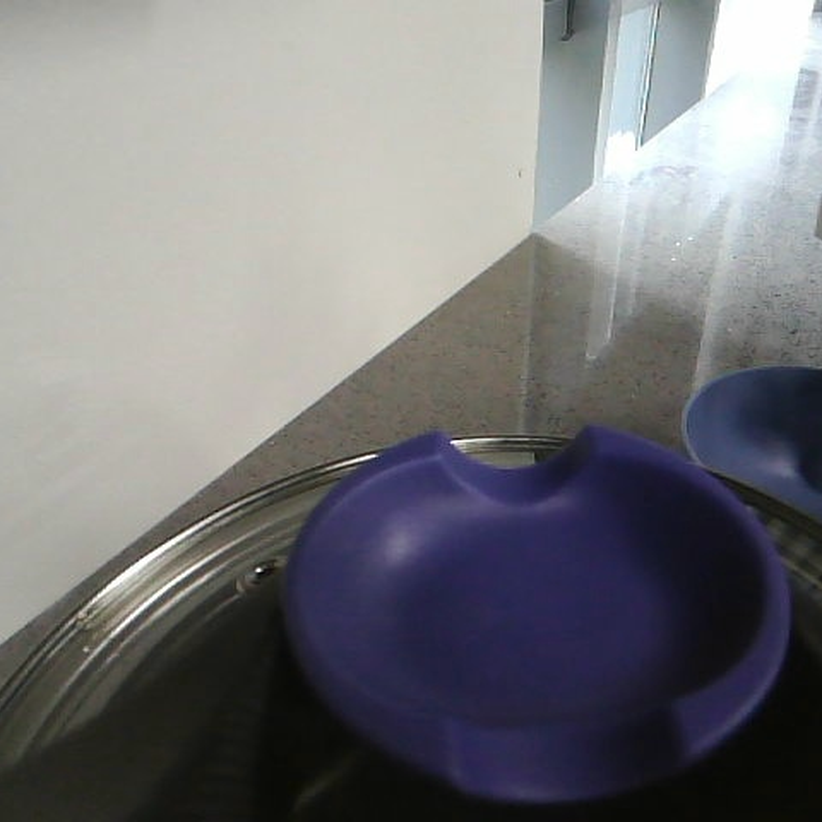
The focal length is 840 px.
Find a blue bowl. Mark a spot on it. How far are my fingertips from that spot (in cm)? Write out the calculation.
Where the fingertips would meet: pixel (532, 616), depth: about 11.6 cm
Blue bowl: pixel (547, 632), depth: about 10.8 cm
Forward = object depth - fingertip depth = 10.8 - 11.6 = -0.8 cm
Right of the fingertips: about 0.2 cm
Down from the fingertips: about 0.0 cm
Total distance = sqrt(forward^2 + right^2 + down^2) = sqrt((-0.8)^2 + 0.2^2 + 0.0^2) = 0.8 cm
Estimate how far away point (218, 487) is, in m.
0.45
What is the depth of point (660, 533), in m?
0.12
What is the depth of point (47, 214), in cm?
32.8
